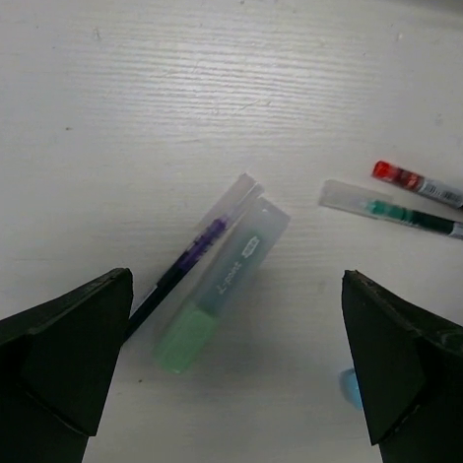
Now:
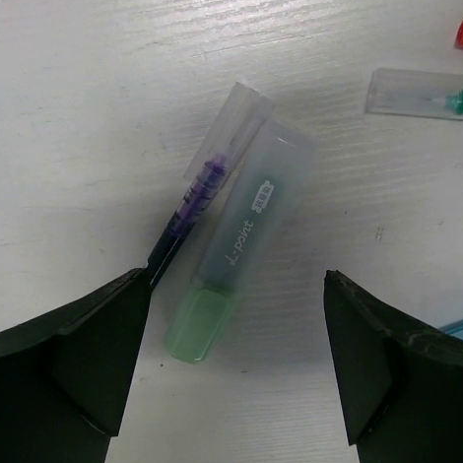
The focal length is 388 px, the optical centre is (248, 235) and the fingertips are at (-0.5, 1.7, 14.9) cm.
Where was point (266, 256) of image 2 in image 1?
[244, 292]
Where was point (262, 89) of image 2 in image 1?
[258, 179]
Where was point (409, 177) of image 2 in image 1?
[342, 250]
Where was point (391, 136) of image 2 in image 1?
[333, 222]
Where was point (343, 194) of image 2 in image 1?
[299, 256]
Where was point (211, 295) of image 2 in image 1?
[200, 316]
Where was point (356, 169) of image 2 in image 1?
[309, 240]
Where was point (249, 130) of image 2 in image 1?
[248, 202]
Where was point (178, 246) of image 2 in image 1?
[179, 279]
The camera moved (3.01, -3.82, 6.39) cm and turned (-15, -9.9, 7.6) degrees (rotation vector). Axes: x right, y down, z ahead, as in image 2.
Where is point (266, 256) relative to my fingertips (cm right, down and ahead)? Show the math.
Same point in image 1: (244, 292)
Lens distortion: small
Without the rotation = (244, 292) rotated by (15, 9.9, -7.6) degrees = (313, 185)
Disparity in y = 185 - 256 = -71 px
Pixels from centre = 185 - 235 = -50 px
Depth = (focal length * move down - pixels from centre * move ahead) / disparity = (388 * (-3.82) - (-50) * 6.39) / (-71) = (-1482.16 - (-319.5)) / (-71) = -1162.66 / (-71) = 16.4 cm
Right of the camera = (x - centre x) * depth / focal length = (266 - 248) * 16.4 / 388 = 0.8 cm
Down from the camera = (y - centre y) * depth / focal length = (256 - 235) * 16.4 / 388 = 0.9 cm
From the fingertips = (right, down, depth) - fingertips = (0.8, 0.9, 16.4) - (-0.5, 1.7, 14.9) = (1.3, -0.8, 1.5) cm
Between the fingers? maybe
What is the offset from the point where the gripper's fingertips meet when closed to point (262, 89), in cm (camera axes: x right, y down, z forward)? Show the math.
Same point in image 1: (258, 179)
Lens distortion: small
Without the rotation = (258, 179) rotated by (15, 9.9, -7.6) degrees = (314, 61)
Disparity in x = 314 - 262 = 52 px
Pixels from centre = 314 - 248 = 66 px
Depth = (focal length * move right - pixels from centre * move ahead) / disparity = (388 * 3.01 - 66 * 6.39) / 52 = (1167.88 - 421.74) / 52 = 746.14 / 52 = 14.3 cm
Right of the camera = (x - centre x) * depth / focal length = (262 - 248) * 14.3 / 388 = 0.5 cm
Down from the camera = (y - centre y) * depth / focal length = (89 - 235) * 14.3 / 388 = -5.4 cm
From the fingertips = (right, down, depth) - fingertips = (0.5, -5.4, 14.3) - (-0.5, 1.7, 14.9) = (1.0, -7.1, -0.6) cm
Between the fingers? no
